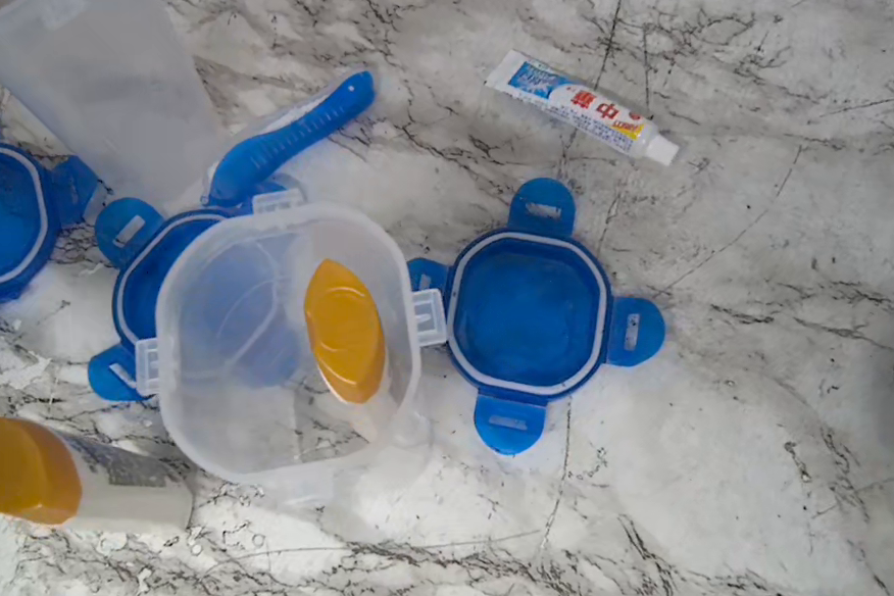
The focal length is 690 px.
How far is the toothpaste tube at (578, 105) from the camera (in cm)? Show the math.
True size: about 10.8 cm
Opposite edges: (499, 66), (676, 153)
Apparent size = sqrt((676 - 499)^2 + (153 - 66)^2) = 197 px
Depth = focal length * true size / apparent size = 690 * 10.8 / 197 = 37.8 cm
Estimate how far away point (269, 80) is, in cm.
39.2
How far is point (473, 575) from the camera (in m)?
0.317
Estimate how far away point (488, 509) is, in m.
0.326
